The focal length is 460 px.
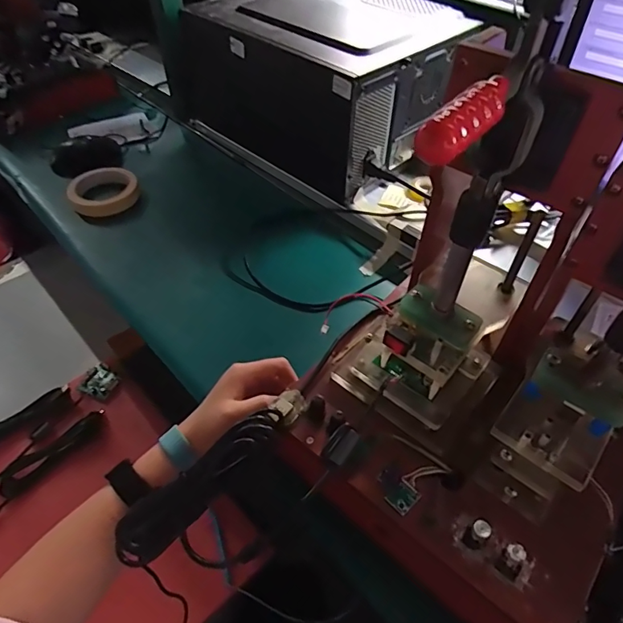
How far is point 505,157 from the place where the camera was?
0.255 m

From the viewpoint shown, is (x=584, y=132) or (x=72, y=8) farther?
(x=72, y=8)

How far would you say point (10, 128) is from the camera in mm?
798

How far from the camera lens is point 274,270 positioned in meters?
0.601

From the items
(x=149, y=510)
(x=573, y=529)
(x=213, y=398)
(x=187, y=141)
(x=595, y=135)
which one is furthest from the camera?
(x=187, y=141)

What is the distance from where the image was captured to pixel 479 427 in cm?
37.2

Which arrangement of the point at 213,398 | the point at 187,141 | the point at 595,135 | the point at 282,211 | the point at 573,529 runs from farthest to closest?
the point at 187,141 → the point at 282,211 → the point at 213,398 → the point at 573,529 → the point at 595,135

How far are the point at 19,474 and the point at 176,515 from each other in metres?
0.403

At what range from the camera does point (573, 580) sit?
302mm

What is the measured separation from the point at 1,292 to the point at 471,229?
89.3cm

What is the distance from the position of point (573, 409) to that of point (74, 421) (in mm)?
654

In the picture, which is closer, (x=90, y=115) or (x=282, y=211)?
(x=282, y=211)

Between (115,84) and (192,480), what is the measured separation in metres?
0.842

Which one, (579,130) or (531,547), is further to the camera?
(531,547)

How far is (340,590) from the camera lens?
66.0cm

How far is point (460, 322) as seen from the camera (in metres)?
0.351

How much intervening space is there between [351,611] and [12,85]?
1040mm

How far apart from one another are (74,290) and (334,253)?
633mm

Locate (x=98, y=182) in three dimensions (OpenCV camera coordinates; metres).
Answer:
(-0.317, -0.193, 0.683)

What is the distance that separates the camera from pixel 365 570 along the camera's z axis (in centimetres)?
66.4

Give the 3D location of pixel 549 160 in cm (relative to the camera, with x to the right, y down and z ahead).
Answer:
(14.3, -9.0, 27.4)

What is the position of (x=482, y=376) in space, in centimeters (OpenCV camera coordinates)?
(14.6, 5.6, 39.3)

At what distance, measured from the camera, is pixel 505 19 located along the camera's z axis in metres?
0.644
